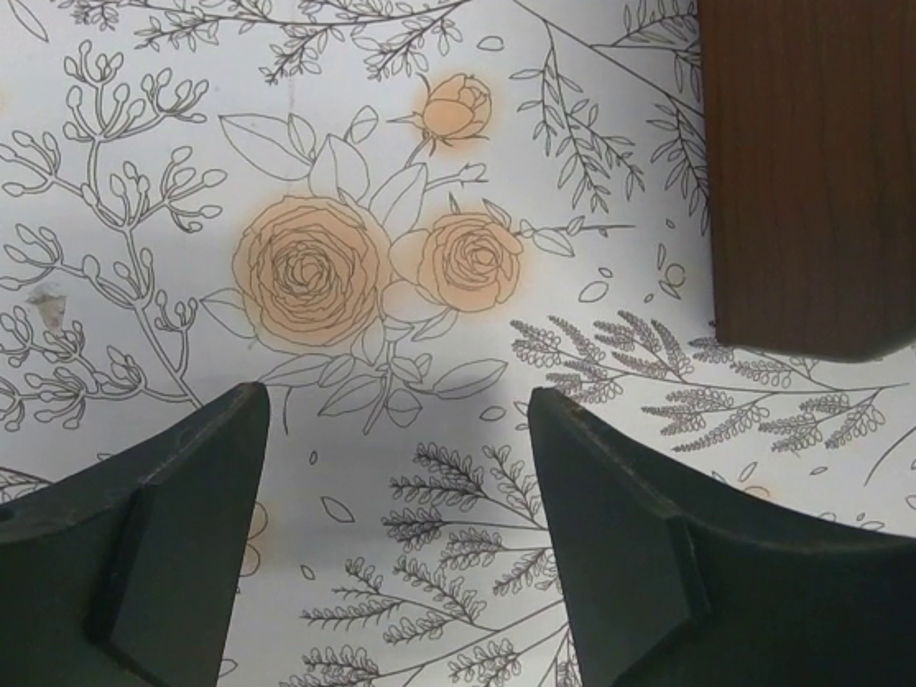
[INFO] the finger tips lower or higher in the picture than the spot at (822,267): lower
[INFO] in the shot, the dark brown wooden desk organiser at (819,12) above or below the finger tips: above
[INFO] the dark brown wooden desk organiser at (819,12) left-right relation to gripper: right
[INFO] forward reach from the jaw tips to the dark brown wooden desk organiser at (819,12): 5.0 cm
